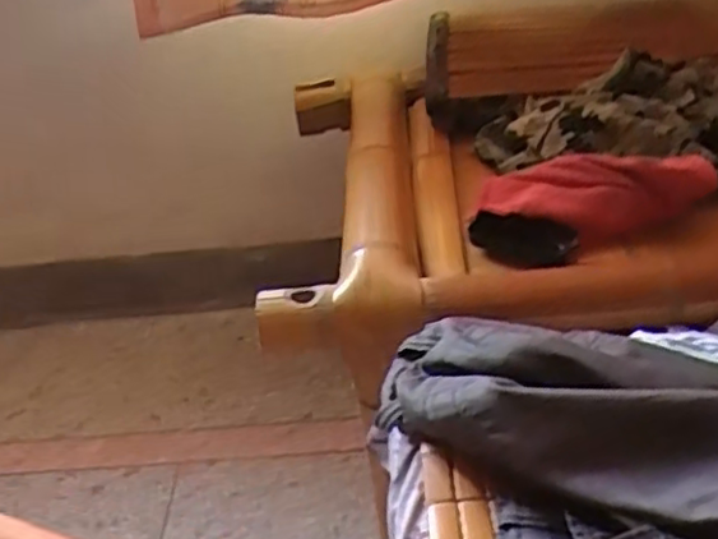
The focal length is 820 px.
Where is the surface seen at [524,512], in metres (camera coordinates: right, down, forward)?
(0.109, 0.159, 0.539)

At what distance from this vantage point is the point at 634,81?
3.202ft

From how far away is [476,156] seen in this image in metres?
1.059

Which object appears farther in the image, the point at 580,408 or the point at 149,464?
the point at 149,464

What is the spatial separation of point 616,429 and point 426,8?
36.36 inches

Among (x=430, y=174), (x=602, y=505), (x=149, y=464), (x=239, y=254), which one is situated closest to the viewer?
(x=602, y=505)

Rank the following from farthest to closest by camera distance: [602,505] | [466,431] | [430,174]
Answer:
[430,174] → [466,431] → [602,505]

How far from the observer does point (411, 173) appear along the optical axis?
3.308 feet

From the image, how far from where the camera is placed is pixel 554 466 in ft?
1.721

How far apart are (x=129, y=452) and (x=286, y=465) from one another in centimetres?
25.7

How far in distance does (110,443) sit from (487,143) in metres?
0.749

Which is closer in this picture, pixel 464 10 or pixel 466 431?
pixel 466 431

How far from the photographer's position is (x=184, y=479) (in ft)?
4.056

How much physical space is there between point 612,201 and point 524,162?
0.135 meters

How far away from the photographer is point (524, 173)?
95.0 cm

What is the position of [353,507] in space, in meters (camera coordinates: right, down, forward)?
(-0.007, 0.335, 1.154)

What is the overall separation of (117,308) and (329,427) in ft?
1.664

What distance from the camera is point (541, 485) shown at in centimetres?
51.8

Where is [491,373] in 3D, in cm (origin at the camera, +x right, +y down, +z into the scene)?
(9.5, 7.5, 59.1)

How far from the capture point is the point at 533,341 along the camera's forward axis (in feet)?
1.949

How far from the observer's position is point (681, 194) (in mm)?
853

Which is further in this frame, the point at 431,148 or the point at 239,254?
the point at 239,254

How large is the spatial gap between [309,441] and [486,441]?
2.513 feet
